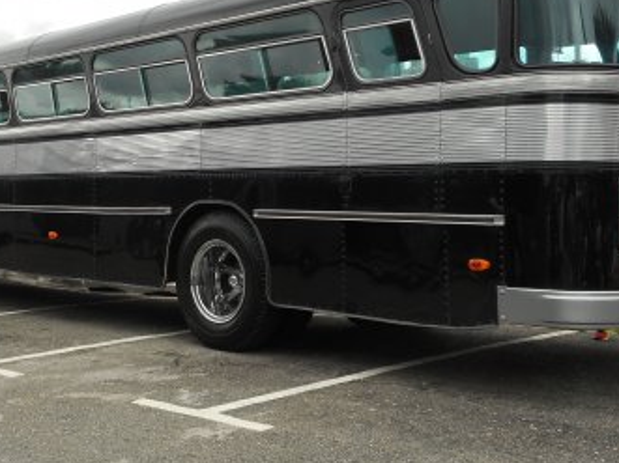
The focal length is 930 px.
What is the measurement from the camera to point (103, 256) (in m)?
8.44

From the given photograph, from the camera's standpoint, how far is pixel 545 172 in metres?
5.57

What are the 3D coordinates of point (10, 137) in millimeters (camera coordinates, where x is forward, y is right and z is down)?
(9561, -3156, -994)

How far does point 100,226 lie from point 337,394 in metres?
3.32

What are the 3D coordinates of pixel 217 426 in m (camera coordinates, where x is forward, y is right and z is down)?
(5.35, -0.53, 1.11)

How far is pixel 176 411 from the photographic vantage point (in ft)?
18.5

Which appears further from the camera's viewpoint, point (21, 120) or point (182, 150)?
point (21, 120)

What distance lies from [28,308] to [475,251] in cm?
595

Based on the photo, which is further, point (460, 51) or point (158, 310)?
point (158, 310)

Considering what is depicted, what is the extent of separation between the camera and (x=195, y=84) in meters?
7.54

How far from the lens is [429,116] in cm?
604

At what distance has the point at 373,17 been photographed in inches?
251

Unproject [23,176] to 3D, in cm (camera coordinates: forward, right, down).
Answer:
(941, -296, -57)

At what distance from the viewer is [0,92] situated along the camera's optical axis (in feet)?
31.8

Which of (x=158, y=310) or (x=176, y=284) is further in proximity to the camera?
(x=158, y=310)

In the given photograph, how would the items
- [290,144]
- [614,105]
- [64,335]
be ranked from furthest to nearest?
[64,335], [290,144], [614,105]

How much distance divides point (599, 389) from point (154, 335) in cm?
381

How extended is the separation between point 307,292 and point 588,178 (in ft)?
7.06

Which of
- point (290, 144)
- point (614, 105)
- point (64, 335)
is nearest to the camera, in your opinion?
point (614, 105)

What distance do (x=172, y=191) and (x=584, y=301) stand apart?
356 cm

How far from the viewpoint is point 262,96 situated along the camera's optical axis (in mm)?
7070

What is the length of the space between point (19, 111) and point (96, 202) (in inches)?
68.2

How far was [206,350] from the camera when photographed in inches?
299
